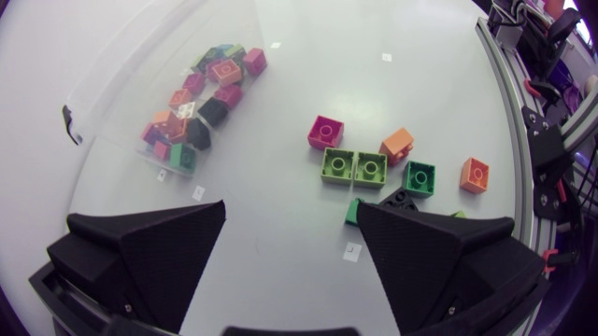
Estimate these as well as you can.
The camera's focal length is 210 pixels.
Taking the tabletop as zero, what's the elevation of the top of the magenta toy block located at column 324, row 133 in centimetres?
2.4 cm.
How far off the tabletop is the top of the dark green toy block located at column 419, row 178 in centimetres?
2.3 cm.
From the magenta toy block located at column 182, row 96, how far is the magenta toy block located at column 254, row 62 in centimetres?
13.8 cm.
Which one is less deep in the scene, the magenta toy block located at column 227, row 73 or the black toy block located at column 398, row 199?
The black toy block.
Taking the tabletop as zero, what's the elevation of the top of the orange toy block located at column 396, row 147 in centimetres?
3.1 cm.
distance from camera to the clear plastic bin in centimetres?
17.1 cm.
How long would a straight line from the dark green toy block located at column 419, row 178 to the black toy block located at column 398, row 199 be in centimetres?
3.5 cm.
